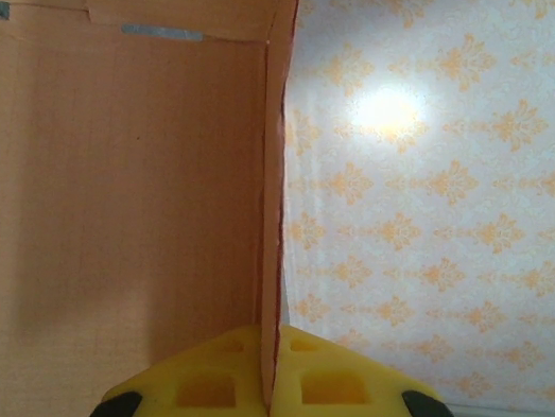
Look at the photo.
Figure out the depth difference between the point at x=347, y=136 and the closer paper box at x=96, y=203
I need it in centimeters. Leave out the unit.
=> 38.3
Hey, which is nearer the camera, the point at x=111, y=378 or the point at x=408, y=200?
=> point at x=111, y=378
What's the camera depth reading for the point at x=227, y=186? I need it in centimeters. Leave out the unit.
=> 11.7
Camera-wise, the point at x=475, y=310 or the point at x=554, y=85, which is closer?
=> point at x=554, y=85
Please report the distance between the lens and the point at x=470, y=117. I need it in centimeters. Leave out the unit.
=> 46.1
